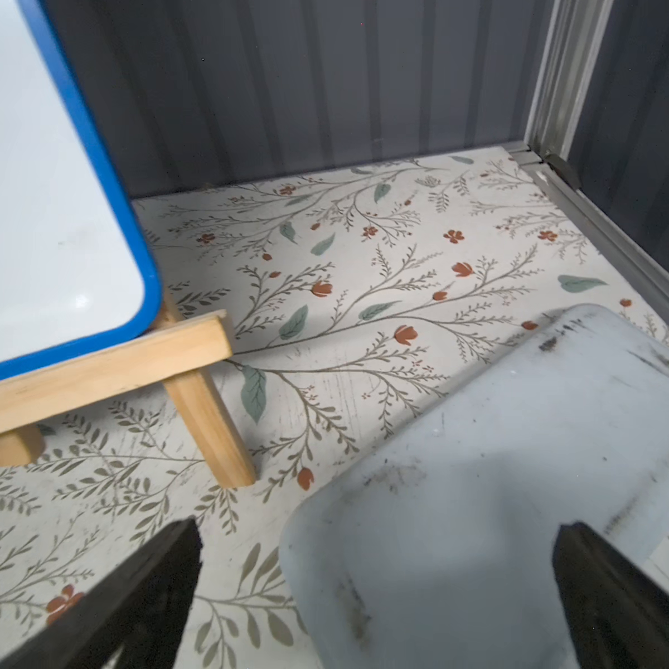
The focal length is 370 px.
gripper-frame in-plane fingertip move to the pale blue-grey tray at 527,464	6 cm to the right, 3 cm down.
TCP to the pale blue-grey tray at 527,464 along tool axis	5 cm.
